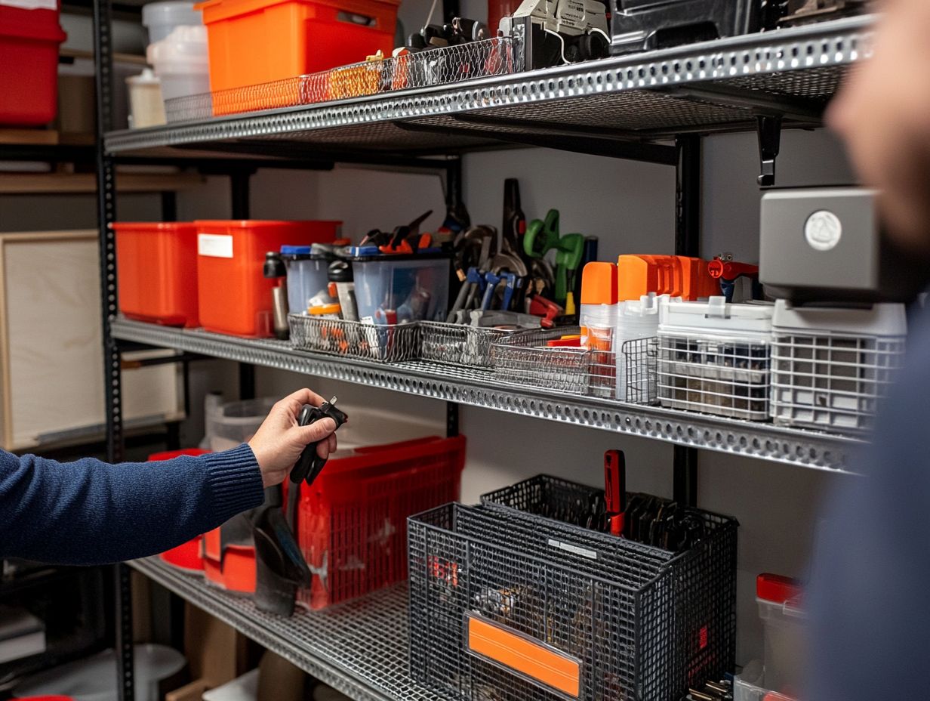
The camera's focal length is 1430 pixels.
The orange plastic storage bin at <243, 270> is approximately 0.26 m in width.
Of the black tool in hand at <309, 452> and the orange plastic storage bin at <243, 270>, the one in front from the camera's view is the black tool in hand.
The vector from the wire mesh basket at <360, 79> to the orange plastic storage bin at <243, 270> has a length of 0.53 m.
The clear parts organizer box at <715, 357> is roughly 0.18 m across.
From the red plastic storage bin at <371, 514> to the black tool in hand at <309, 452> it is 0.47 m.
Measured from the camera, the farther of the red plastic storage bin at <371, 514> and the clear parts organizer box at <715, 357> is the red plastic storage bin.
In this image, the depth of the wire mesh basket at <360, 79> is roughly 2.35 m.
